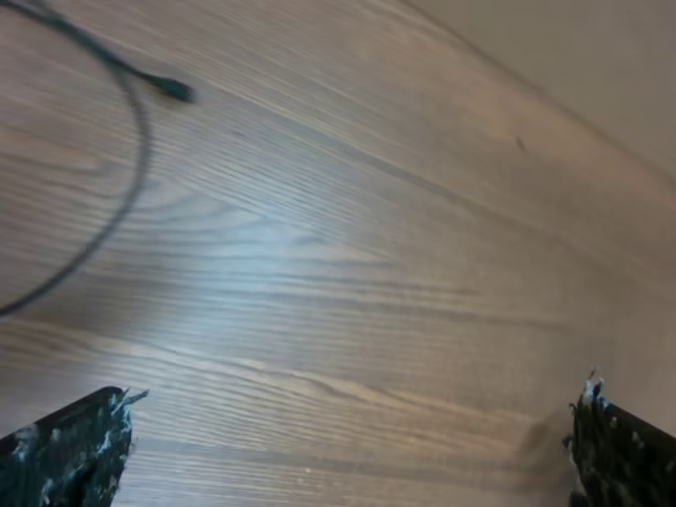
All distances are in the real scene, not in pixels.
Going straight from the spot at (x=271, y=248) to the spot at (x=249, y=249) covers 0.018 m.
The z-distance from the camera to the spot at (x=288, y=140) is 0.404 m.
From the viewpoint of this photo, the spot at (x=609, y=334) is 0.591 m away.
